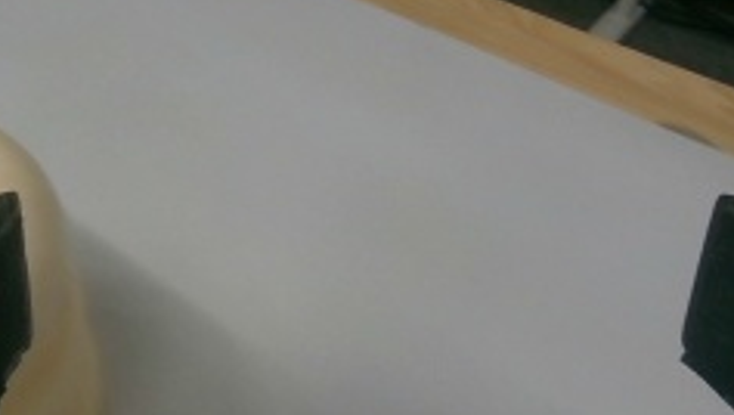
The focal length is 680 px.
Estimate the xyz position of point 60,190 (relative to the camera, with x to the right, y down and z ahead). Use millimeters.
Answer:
(-128, -7, 267)

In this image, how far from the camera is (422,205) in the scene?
29.2 cm

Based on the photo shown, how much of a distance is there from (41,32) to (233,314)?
0.206 metres

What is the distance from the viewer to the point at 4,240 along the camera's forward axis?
2.78 inches

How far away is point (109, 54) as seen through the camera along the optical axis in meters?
0.334

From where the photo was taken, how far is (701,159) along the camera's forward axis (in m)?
0.341

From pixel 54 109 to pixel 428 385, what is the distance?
0.207m

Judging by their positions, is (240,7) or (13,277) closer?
(13,277)

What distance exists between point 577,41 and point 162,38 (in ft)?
0.844

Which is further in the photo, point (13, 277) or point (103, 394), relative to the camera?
point (103, 394)

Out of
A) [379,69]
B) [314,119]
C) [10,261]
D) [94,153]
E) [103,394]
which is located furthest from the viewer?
[379,69]

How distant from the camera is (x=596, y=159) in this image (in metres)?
0.330

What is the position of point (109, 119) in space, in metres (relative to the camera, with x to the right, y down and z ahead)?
(-0.120, -0.041, 0.300)

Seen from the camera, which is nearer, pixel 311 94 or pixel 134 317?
pixel 134 317

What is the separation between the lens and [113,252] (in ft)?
0.823

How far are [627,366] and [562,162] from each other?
106 millimetres

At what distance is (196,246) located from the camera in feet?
0.849

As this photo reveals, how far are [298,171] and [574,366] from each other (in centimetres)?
13.3

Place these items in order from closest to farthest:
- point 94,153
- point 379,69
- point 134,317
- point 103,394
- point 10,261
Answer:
point 10,261, point 103,394, point 134,317, point 94,153, point 379,69

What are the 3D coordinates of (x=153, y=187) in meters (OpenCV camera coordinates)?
(-0.090, -0.008, 0.276)

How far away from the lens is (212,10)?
1.223 feet

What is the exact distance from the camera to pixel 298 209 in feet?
0.920

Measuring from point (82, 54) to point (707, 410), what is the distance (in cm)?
31.3
